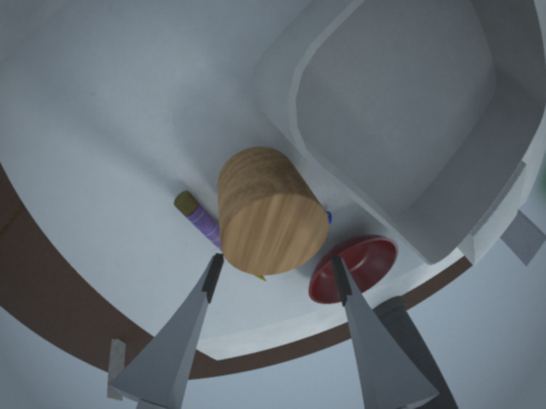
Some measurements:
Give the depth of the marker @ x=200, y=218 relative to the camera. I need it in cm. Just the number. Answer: 14.4
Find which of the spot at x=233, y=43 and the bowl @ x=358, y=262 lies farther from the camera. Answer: bowl @ x=358, y=262
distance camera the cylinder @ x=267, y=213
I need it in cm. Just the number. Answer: 9.8
